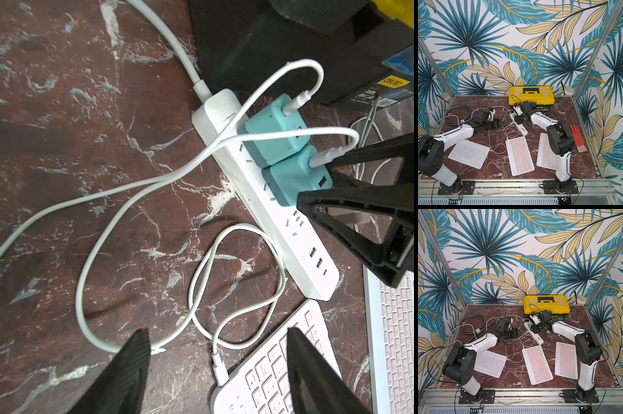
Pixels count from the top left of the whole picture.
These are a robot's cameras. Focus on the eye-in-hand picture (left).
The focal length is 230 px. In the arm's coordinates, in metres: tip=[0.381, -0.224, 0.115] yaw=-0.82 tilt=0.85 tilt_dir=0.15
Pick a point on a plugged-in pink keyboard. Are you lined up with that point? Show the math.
Plugged-in pink keyboard: at (265, 372)
Going straight down, the gripper lands at: (147, 301)
Gap right in the image ≈ 0.111 m
Gap up in the image ≈ -0.068 m
Image right, in the arm's axes = (cos(yaw), sin(yaw)) = (cos(-0.82), sin(-0.82)) = (0.682, -0.731)
Image up, in the arm's axes = (-sin(yaw), cos(yaw)) = (0.731, 0.682)
Move = gap right × image right + gap up × image up = 0.111 × (0.682, -0.731) + (-0.068) × (0.731, 0.682) = (0.026, -0.128) m
New position = tip + move = (0.381, -0.224) + (0.026, -0.128) = (0.407, -0.352) m
Length of the move = √(0.026² + (-0.128)²) = 0.131 m
Lined up (within 0.02 m)? 0.131 ≥ 0.02, so no
